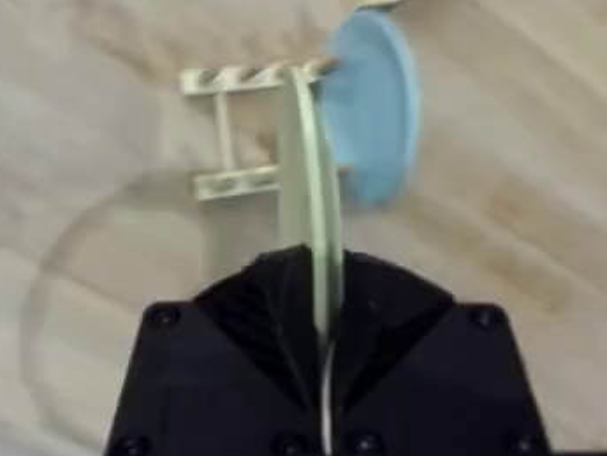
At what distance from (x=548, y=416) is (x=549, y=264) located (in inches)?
4.90

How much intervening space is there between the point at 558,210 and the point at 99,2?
0.37m

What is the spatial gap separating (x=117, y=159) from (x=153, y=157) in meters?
0.02

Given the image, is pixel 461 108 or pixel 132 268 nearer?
pixel 132 268

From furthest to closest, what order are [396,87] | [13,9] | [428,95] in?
[428,95]
[13,9]
[396,87]

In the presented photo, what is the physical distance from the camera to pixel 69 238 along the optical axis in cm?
41.4

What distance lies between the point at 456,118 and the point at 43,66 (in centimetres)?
28.9

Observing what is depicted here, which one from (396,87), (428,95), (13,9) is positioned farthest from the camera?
(428,95)

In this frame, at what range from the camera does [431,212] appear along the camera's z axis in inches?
18.99

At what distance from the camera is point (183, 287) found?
0.44 m

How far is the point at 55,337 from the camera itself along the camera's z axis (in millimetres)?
416

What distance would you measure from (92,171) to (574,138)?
368mm

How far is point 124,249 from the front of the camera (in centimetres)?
42.4

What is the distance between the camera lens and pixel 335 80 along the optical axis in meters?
0.42

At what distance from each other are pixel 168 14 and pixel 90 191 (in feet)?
0.41

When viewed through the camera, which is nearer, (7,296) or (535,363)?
(7,296)

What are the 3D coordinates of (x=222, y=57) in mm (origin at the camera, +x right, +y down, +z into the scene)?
(-54, -115, 432)

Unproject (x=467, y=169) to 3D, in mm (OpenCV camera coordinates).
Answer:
(125, -44, 488)

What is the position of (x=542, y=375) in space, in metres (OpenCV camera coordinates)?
(0.194, 0.120, 0.519)

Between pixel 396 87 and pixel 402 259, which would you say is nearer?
pixel 396 87

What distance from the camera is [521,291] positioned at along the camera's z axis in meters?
0.51

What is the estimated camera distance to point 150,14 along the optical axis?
1.372 feet

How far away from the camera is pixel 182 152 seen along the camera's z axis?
429 mm
